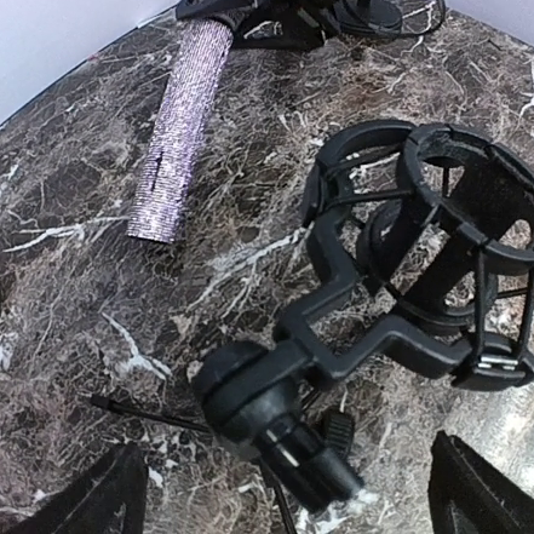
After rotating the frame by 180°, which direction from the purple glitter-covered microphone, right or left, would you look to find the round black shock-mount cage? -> Left
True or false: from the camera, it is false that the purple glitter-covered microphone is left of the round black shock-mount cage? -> False
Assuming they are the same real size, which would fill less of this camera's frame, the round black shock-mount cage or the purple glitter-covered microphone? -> The purple glitter-covered microphone
